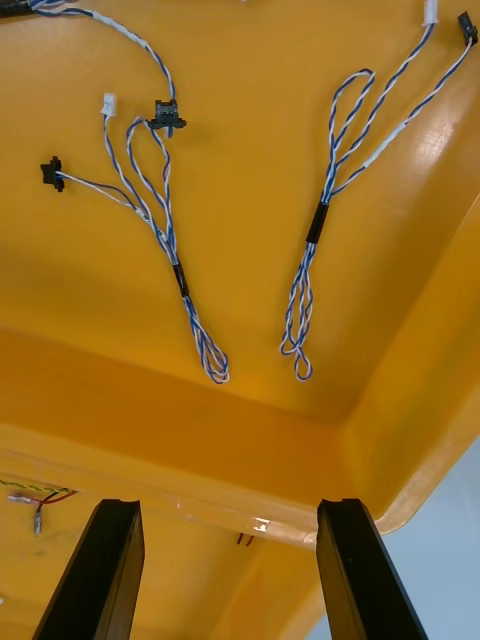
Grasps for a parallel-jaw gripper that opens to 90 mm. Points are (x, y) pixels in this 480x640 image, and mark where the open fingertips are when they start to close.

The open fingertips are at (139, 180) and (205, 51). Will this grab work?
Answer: Yes

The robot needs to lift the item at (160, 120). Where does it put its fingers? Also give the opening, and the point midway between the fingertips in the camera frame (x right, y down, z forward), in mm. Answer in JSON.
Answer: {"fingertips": [[167, 74], [171, 155]], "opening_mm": 32, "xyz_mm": [-27, -89, 172]}

